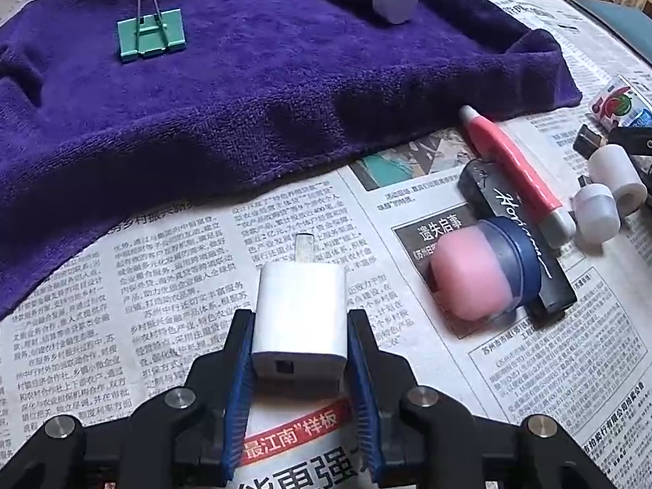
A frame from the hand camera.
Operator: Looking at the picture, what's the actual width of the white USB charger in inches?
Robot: approx. 0.9 inches
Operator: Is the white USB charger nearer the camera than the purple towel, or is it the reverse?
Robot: the white USB charger
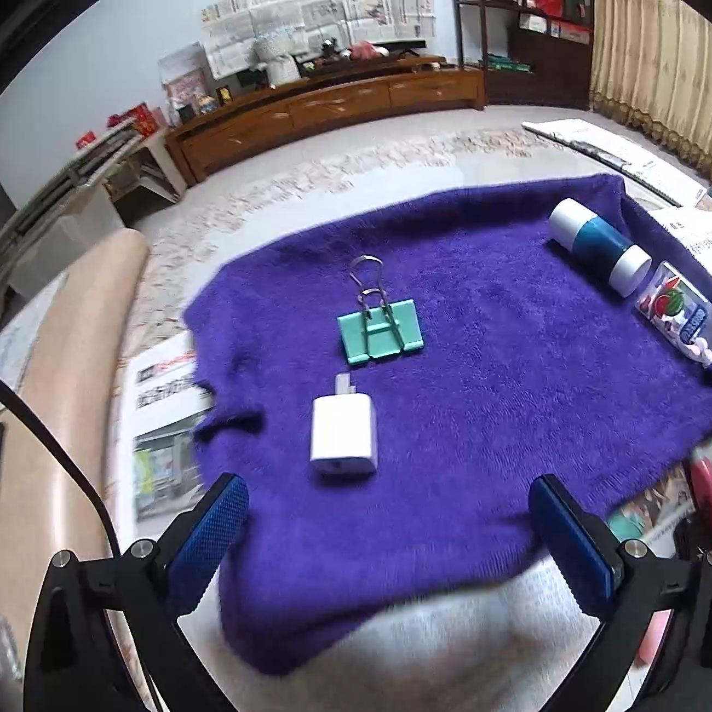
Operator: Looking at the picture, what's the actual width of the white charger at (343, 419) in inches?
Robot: approx. 1.1 inches
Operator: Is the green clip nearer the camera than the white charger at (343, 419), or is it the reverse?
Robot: the white charger
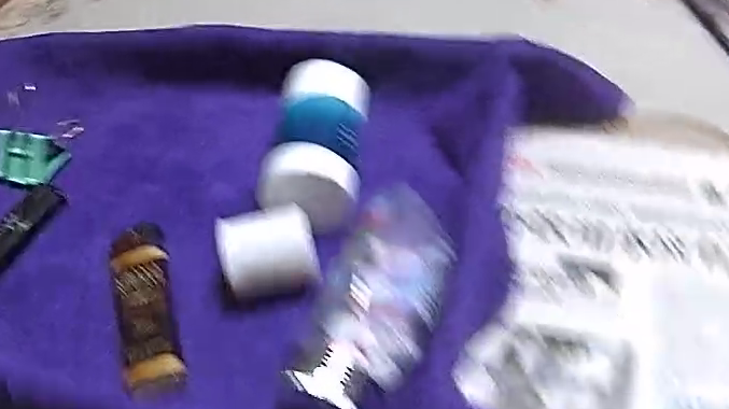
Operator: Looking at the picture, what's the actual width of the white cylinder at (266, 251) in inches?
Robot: approx. 1.3 inches
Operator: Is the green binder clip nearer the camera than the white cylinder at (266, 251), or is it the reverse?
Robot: the white cylinder
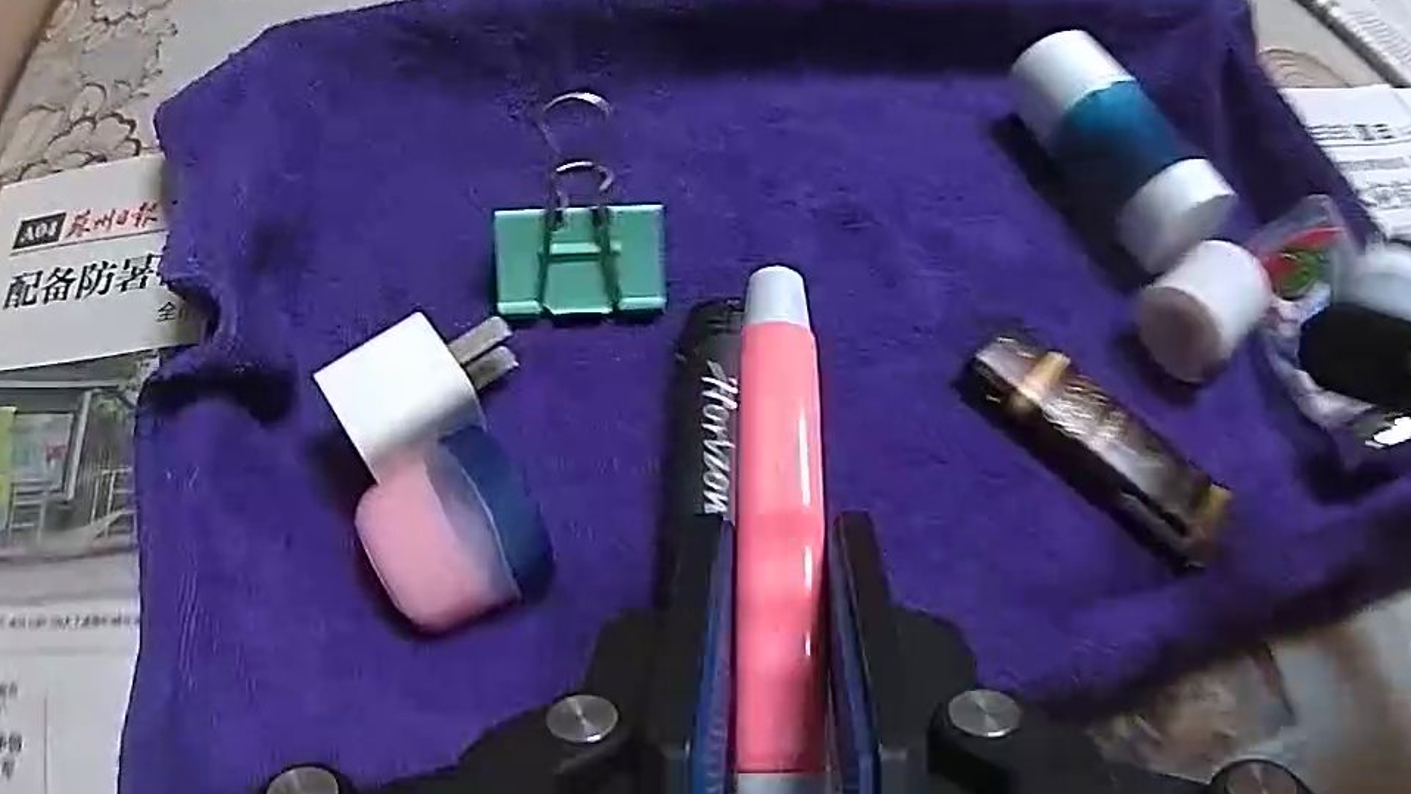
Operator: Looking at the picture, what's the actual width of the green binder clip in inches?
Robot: approx. 1.6 inches
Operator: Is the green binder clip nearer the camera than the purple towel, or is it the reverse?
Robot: the green binder clip
